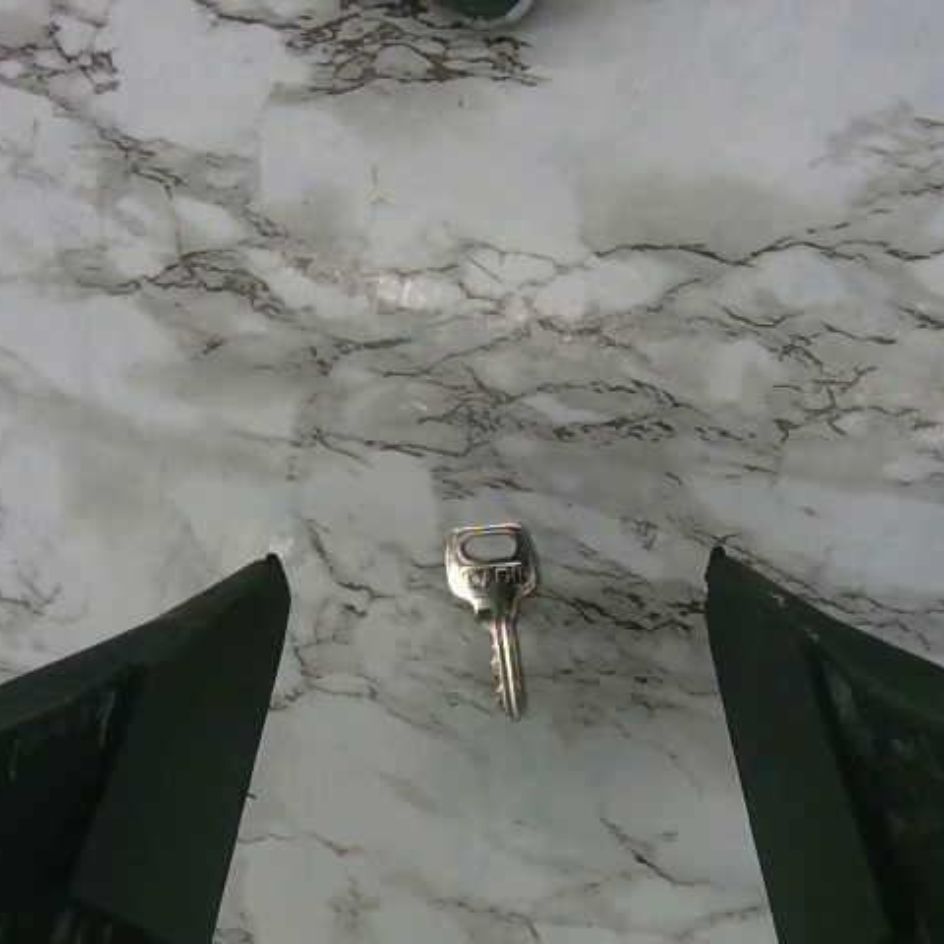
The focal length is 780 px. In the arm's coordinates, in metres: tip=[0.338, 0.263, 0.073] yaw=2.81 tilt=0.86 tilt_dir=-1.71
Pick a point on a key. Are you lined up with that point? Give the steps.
Key: at (492, 585)
Going straight down, the gripper lands at: (550, 543)
Gap right in the image: about -0.015 m
Gap up in the image: about -0.011 m
Image right, in the arm's axes = (cos(yaw), sin(yaw)) = (cos(2.81), sin(2.81)) = (-0.946, 0.326)
Image up, in the arm's axes = (-sin(yaw), cos(yaw)) = (-0.326, -0.946)
Move = gap right * image right + gap up * image up = -0.015 * (-0.946, 0.326) + (-0.011) * (-0.326, -0.946) = (0.018, 0.006) m
Goal = tip + move = (0.338, 0.263) + (0.018, 0.006) = (0.356, 0.269) m
Length of the move = sqrt(0.018^2 + 0.006^2) = 0.019 m
Lined up (within 0.02 m)? 0.019 < 0.02, so yes
